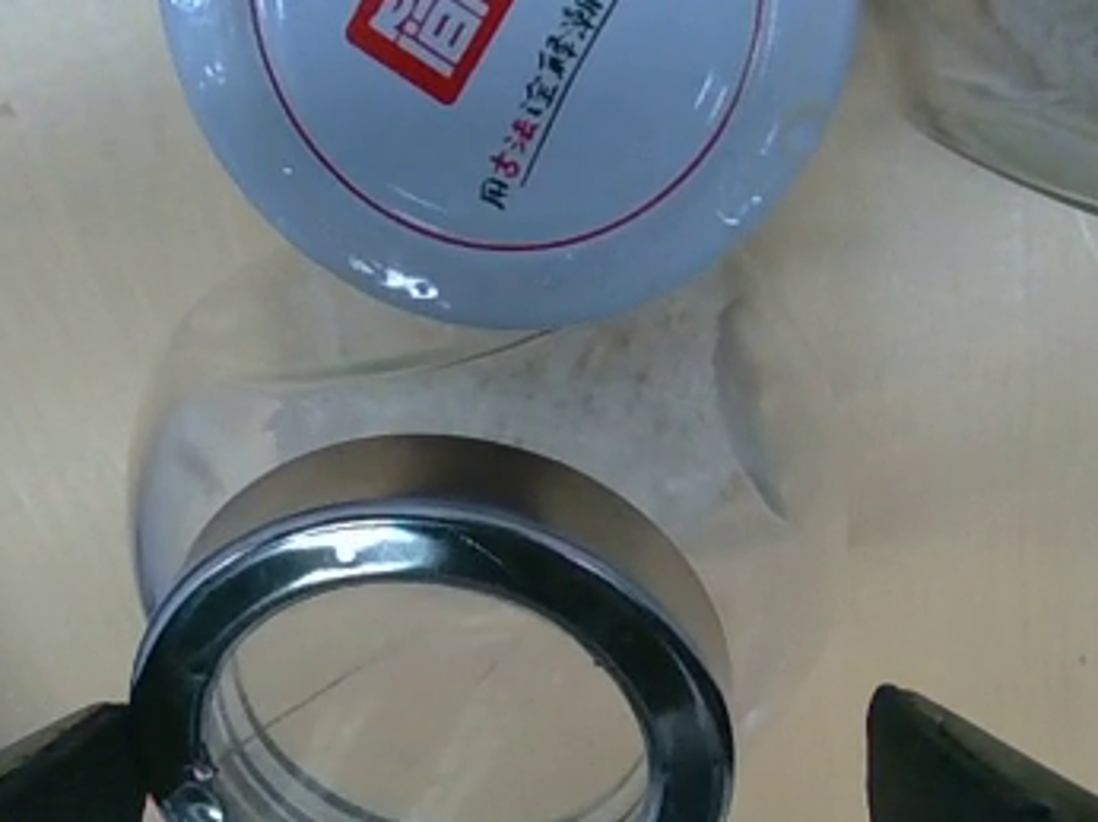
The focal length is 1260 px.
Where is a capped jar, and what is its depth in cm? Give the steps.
Position in the image: (499, 33)
Endpoints: (176, 58), (848, 58)
Size in the image = 848 − 176 = 672 px
Real size ≈ 6.1 cm
Depth = focal length × real size ÷ size in the image = 1260 × 6.1 ÷ 672 = 11.4 cm
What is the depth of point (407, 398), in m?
0.232
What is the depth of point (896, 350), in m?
0.221
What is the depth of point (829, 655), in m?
0.256
